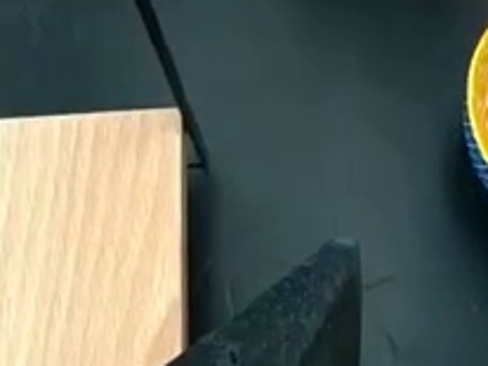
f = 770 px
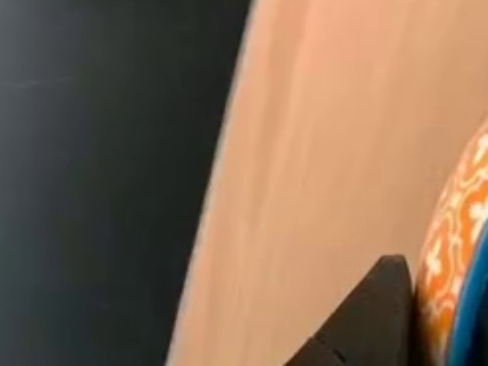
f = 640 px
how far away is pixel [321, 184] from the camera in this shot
About 20.7 centimetres from the camera.
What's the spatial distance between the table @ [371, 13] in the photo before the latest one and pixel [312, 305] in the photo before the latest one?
Around 31.6 centimetres.
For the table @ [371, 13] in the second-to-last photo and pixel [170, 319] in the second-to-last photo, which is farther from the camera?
My answer is the table @ [371, 13] in the second-to-last photo.
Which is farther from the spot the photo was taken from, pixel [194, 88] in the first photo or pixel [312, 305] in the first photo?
Pixel [194, 88] in the first photo is more distant.
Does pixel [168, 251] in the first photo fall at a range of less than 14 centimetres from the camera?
No
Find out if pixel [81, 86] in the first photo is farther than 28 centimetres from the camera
Yes
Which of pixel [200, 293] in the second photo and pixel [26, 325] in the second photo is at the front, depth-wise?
Pixel [200, 293] in the second photo, by the look of it.
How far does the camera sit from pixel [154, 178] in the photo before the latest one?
30.7 centimetres.
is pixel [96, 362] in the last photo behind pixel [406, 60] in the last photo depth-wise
Yes
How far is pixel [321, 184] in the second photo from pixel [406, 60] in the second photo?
Roughly 4.8 centimetres.
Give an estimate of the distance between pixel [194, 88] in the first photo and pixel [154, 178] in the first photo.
~7.8 centimetres
